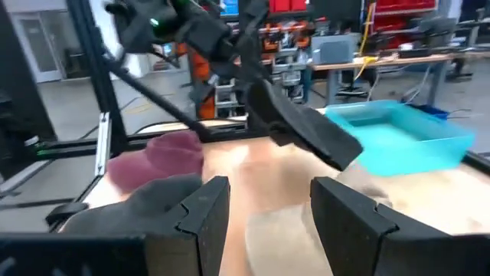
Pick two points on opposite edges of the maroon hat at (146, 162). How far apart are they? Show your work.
Actual size ≈ 18.8 cm
Opposite edges: (108, 171), (202, 150)
Size in pixels = √((202 - 108)² + (171 - 150)²) = 96 px
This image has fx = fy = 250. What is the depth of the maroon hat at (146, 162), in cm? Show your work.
Distance from the camera = focal length × actual size / size in pixels = 250 × 18.8 / 96 = 49.0 cm
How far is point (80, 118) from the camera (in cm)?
324.6
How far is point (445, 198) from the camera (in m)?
0.393
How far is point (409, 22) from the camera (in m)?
3.859
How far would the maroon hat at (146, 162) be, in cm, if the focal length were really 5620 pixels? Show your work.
Distance from the camera = focal length × actual size / size in pixels = 5620 × 18.8 / 96 = 1100.6 cm
